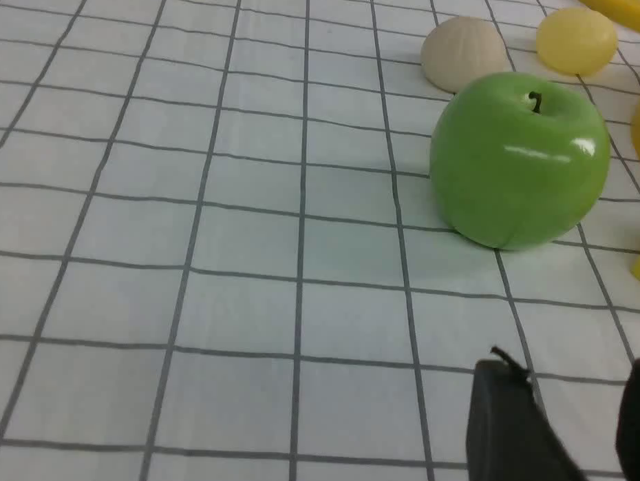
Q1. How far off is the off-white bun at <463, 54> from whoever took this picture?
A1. 15.0 inches.

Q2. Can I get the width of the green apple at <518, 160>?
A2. 3.1 inches.

